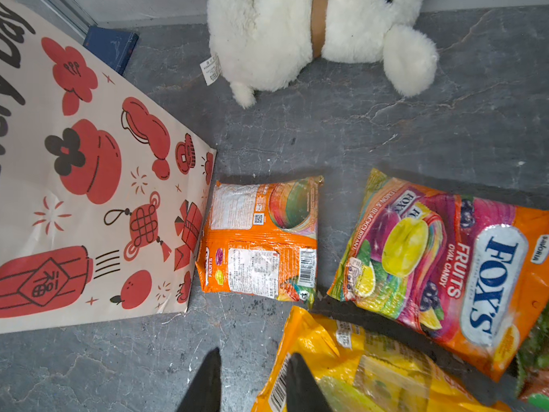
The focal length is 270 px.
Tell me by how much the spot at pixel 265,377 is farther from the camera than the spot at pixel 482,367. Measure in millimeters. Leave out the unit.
64
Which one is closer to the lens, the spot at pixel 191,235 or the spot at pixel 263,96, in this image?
spot at pixel 191,235
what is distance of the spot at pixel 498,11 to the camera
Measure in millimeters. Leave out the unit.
310
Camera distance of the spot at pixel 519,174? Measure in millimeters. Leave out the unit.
269
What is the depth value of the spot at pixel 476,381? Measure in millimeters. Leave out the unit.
243
